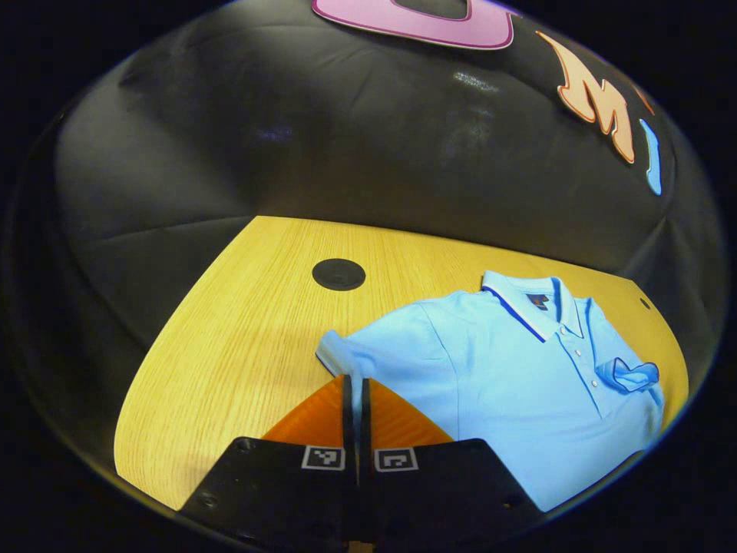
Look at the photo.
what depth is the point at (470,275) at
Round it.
12 inches
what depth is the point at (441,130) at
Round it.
10 inches
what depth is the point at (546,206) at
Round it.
12 inches
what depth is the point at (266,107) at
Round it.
8 inches
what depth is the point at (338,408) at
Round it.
4 inches
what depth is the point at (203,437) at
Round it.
4 inches
